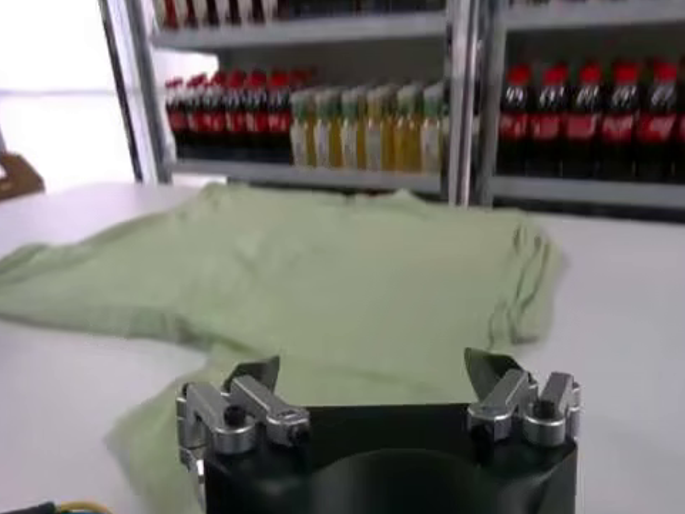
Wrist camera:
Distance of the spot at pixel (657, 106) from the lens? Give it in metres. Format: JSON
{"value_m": 0.608}
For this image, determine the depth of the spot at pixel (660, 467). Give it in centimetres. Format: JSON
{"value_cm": 22.2}
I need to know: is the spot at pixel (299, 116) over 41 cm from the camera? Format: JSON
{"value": true}
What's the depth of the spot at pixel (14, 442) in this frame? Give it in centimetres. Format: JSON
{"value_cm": 26.9}
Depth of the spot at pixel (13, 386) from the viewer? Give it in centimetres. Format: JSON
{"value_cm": 30.7}
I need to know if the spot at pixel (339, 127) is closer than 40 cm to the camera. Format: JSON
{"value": false}
